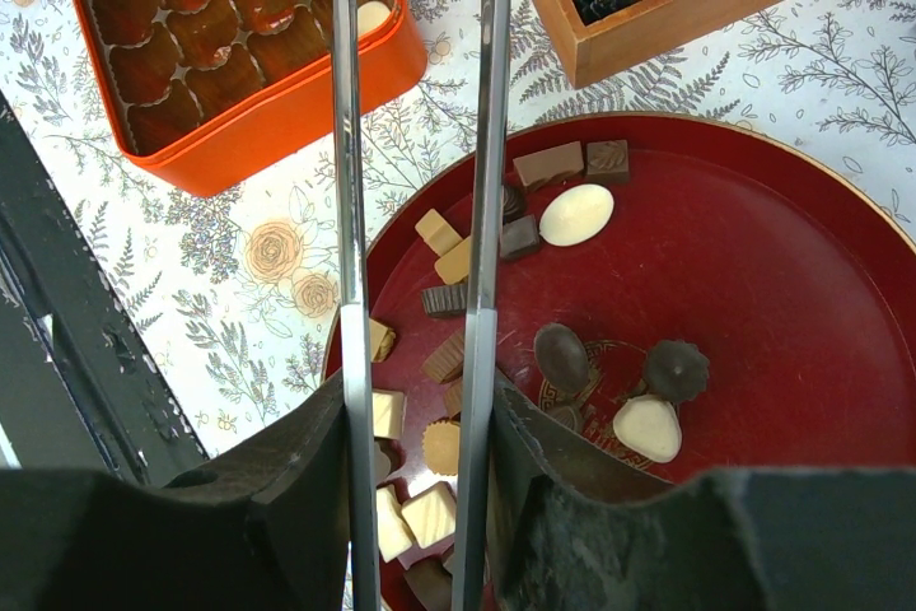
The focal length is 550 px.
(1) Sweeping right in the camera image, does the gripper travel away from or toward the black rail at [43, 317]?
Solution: away from
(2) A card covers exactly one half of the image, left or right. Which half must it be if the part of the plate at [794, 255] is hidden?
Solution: right
